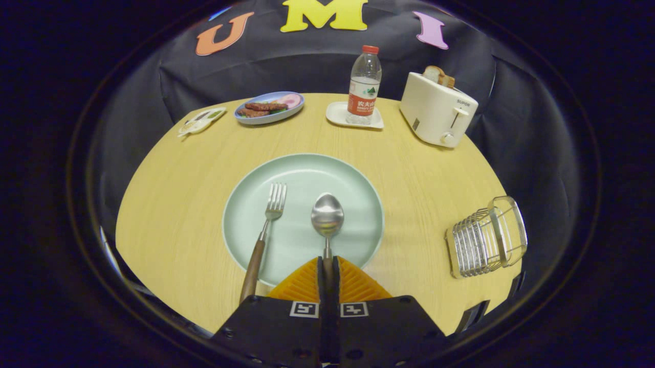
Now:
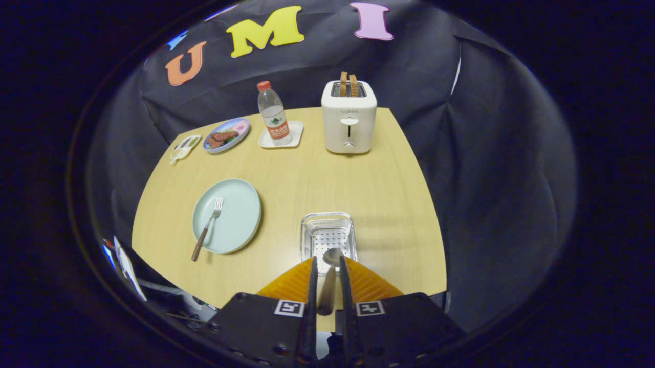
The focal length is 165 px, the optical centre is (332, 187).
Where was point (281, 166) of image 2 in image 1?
[372, 149]
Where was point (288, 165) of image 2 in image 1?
[382, 148]
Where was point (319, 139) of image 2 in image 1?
[403, 126]
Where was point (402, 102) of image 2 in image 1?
hidden
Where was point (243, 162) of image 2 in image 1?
[307, 138]
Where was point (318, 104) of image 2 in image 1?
hidden
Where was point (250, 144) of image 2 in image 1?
[312, 120]
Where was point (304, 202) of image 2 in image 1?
[423, 194]
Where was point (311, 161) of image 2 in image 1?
[406, 148]
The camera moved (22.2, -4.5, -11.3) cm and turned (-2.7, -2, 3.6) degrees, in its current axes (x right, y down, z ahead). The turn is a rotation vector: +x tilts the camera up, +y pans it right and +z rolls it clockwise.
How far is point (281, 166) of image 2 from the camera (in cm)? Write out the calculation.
In image 1: (372, 149)
Lens distortion: too large to triangulate
Depth by eye ~ 42.2 cm
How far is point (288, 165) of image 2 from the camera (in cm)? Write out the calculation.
In image 1: (382, 148)
Lens distortion: too large to triangulate
Depth by eye ~ 42.3 cm
